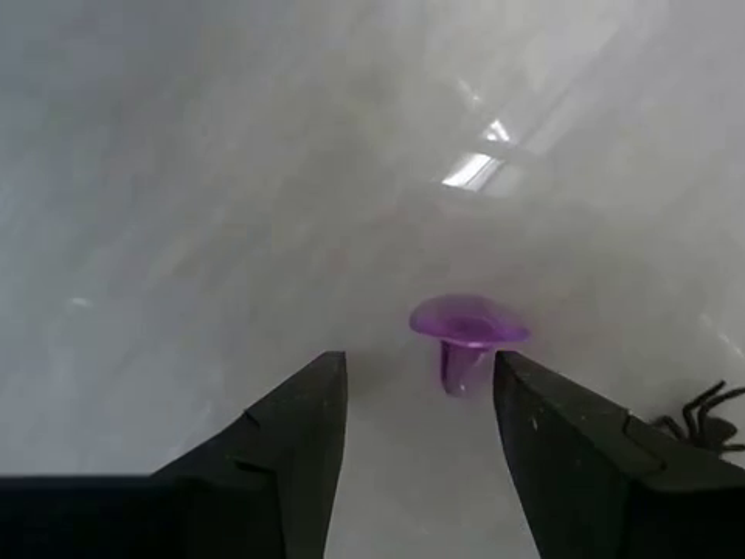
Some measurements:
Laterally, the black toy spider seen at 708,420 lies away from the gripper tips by 6.8cm right.
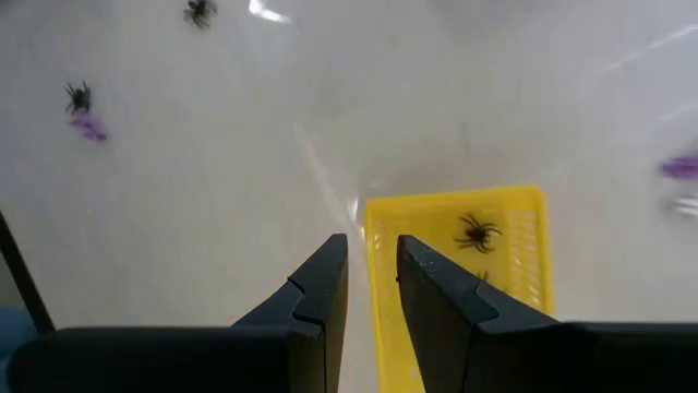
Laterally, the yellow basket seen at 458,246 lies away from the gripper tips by 7.6cm right.
